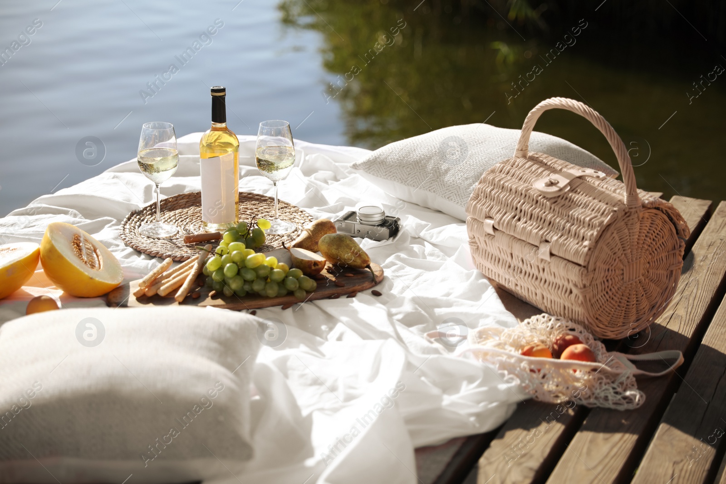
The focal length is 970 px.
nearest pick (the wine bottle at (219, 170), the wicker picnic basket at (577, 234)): the wicker picnic basket
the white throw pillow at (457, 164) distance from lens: 205 centimeters
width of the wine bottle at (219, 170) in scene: 7 centimeters
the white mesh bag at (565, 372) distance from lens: 150 centimeters
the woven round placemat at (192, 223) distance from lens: 193 centimeters
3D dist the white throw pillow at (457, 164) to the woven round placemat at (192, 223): 57 centimeters
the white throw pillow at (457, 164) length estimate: 54 centimeters
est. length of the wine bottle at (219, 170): 27 centimeters
